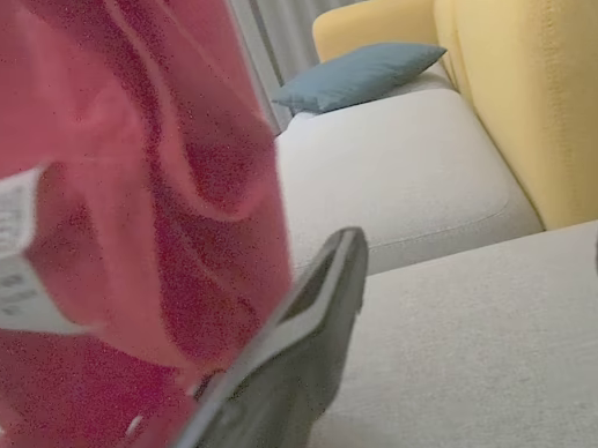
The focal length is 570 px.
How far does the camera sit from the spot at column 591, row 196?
580 mm
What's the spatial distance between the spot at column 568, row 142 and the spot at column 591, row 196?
68 mm
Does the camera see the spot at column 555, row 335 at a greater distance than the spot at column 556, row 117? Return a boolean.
false
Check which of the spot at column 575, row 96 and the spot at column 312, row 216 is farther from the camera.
the spot at column 312, row 216
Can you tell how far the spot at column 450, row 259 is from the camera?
515 mm
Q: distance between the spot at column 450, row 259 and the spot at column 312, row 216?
305 mm
